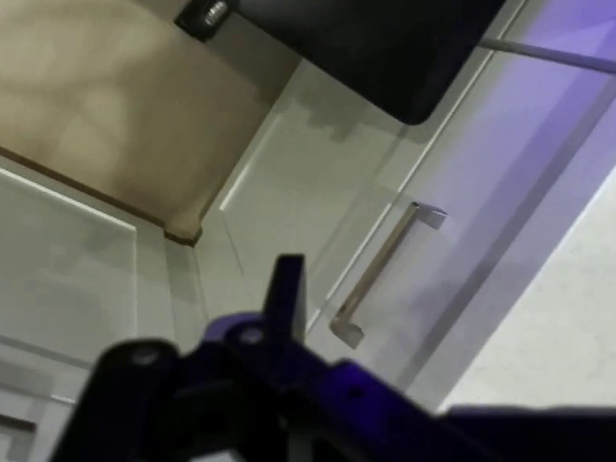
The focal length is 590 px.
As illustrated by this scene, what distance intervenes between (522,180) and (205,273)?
69.5cm

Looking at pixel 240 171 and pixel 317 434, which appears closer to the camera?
pixel 317 434

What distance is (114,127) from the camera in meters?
1.163

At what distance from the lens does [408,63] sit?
49.9 cm

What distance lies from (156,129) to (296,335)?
1.115 metres

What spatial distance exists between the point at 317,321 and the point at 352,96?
0.385 m

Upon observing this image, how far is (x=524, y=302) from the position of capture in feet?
1.243

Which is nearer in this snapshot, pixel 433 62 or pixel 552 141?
pixel 552 141

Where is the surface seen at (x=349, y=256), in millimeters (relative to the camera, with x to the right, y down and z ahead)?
(45, 27, 636)

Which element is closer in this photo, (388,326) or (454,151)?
(388,326)

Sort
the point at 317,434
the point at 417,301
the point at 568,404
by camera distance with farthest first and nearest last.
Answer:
the point at 417,301 > the point at 568,404 > the point at 317,434

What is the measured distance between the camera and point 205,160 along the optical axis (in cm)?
121.8

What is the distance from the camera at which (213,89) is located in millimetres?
1178

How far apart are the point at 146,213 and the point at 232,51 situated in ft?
1.207

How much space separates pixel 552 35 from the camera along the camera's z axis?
19.56 inches

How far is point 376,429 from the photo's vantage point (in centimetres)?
8.4

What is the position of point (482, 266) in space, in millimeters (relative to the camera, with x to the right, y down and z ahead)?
(133, 27, 447)

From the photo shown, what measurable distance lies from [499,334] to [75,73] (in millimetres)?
982

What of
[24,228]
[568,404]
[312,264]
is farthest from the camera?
[24,228]

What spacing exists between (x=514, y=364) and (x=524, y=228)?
93 millimetres

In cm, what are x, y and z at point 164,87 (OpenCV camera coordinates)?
(-27.3, -27.6, 115.9)

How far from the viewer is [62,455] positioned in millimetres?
88

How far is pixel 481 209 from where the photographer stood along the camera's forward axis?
48.2 cm
